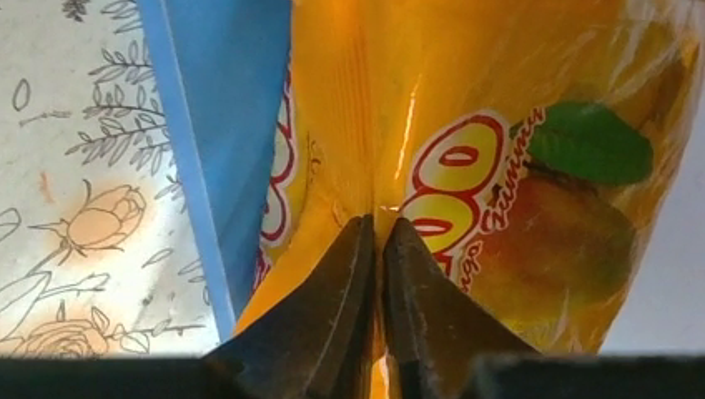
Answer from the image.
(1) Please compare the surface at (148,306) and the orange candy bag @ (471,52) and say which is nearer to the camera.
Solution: The orange candy bag @ (471,52)
